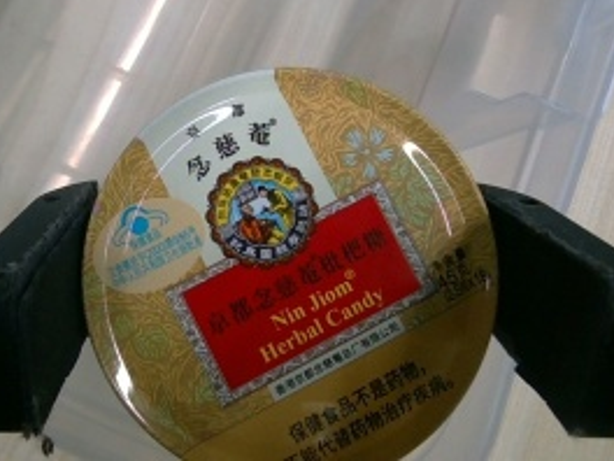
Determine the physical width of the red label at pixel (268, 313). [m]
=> 0.014
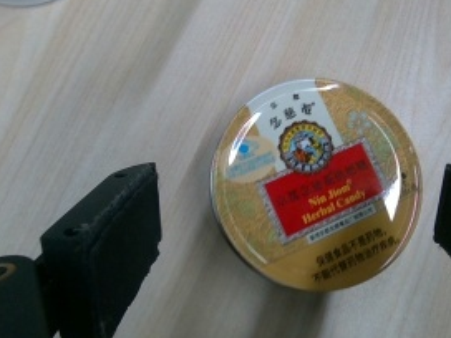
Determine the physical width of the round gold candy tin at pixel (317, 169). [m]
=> 0.069
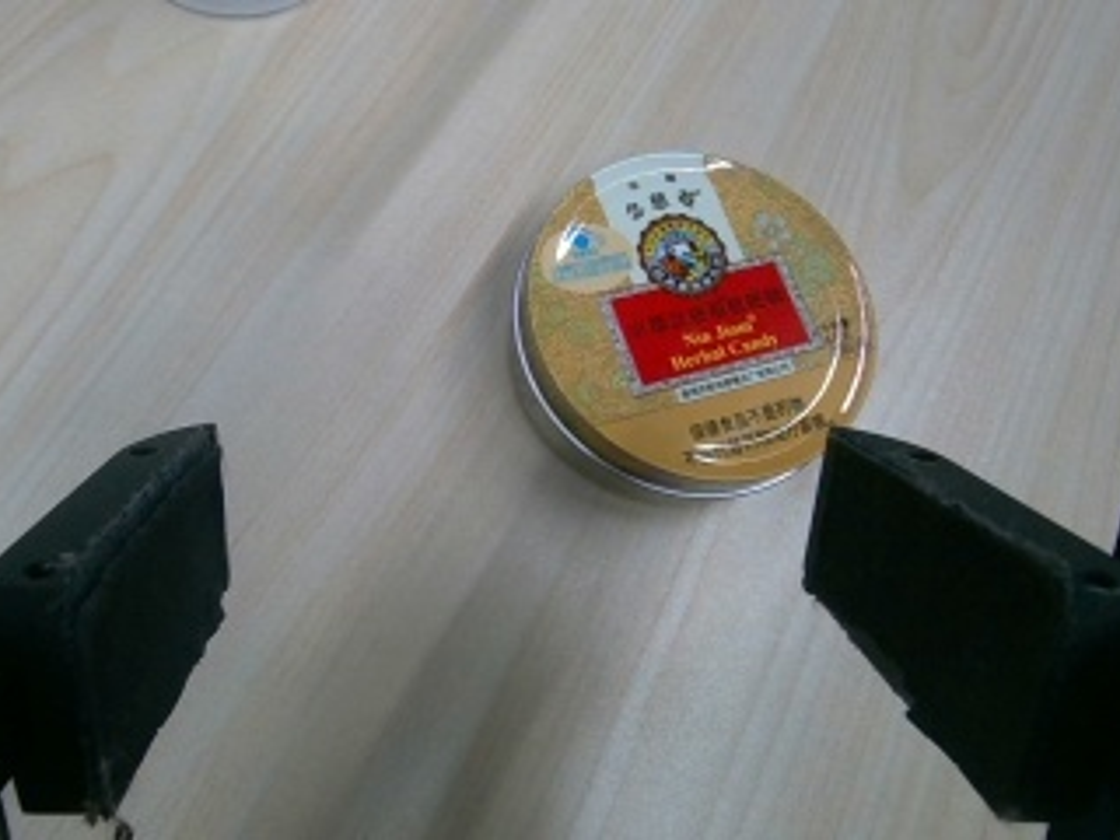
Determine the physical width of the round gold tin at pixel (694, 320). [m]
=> 0.070
